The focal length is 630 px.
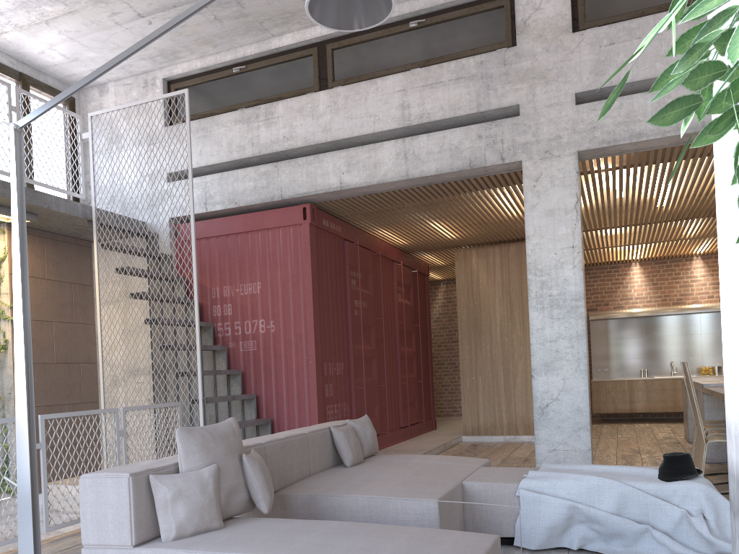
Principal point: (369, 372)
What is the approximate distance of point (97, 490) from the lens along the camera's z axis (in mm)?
3101

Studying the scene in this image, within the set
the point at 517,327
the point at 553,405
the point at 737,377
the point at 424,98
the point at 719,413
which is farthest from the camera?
the point at 517,327

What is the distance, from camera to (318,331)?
7371mm

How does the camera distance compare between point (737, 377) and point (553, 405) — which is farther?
point (553, 405)

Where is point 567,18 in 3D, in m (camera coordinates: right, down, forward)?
(1.91, -3.41, 6.09)

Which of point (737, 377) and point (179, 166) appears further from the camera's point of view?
point (179, 166)

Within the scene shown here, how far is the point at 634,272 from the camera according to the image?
13.2m

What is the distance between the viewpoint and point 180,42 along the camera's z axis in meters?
7.29

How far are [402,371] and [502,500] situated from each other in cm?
597

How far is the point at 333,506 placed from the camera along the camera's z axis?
4.07 meters

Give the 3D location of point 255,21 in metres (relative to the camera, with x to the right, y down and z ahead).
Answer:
(-1.24, -3.85, 6.93)

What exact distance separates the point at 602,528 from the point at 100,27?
711 cm

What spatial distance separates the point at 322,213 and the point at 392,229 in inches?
69.0

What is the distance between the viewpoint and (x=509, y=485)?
168 inches

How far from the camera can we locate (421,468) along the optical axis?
4.88 m

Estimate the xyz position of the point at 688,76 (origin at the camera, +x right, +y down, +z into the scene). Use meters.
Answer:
(0.36, -0.33, 0.72)

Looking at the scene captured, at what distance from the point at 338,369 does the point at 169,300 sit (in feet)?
7.06

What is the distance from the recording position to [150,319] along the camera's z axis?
22.6ft

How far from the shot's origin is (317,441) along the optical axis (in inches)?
192

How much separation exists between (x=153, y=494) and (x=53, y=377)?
17.2 feet

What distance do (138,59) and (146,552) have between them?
6.78 m

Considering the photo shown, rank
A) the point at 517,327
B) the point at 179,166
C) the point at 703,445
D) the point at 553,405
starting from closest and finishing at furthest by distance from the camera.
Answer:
1. the point at 703,445
2. the point at 553,405
3. the point at 179,166
4. the point at 517,327

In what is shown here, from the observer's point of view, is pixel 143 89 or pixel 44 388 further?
pixel 143 89
